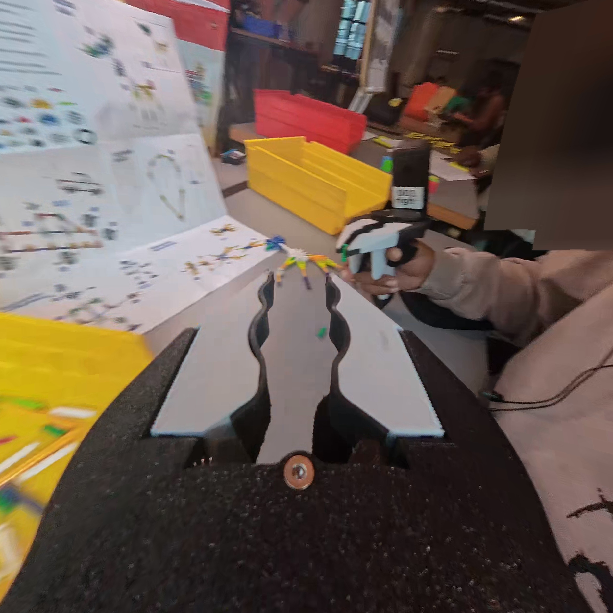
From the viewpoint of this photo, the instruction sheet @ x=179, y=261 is 0.41 meters away.
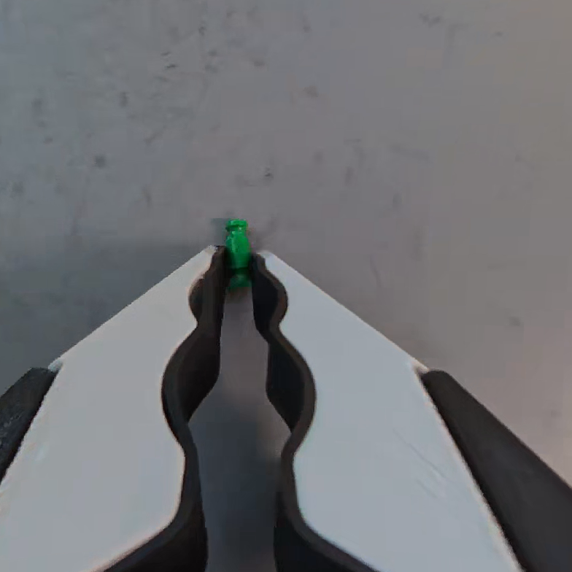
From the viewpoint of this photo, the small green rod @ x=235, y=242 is 0.15 meters away.
